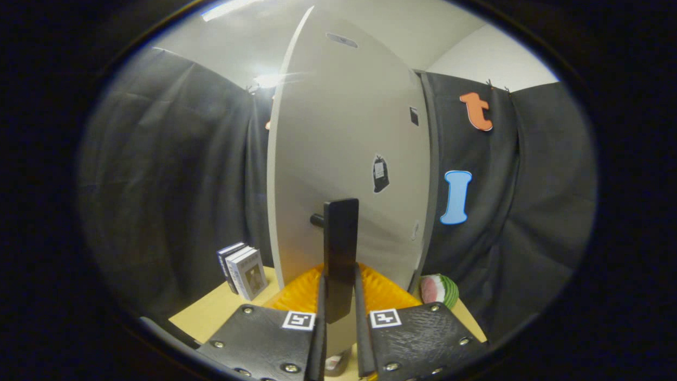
- the round watermelon-slice toy located at (438, 289) depth (from camera): 0.536 meters
- point (472, 105) depth (from camera): 0.648 meters
- point (220, 206) depth (from camera): 0.842 meters
- point (242, 300) depth (from camera): 0.549 meters
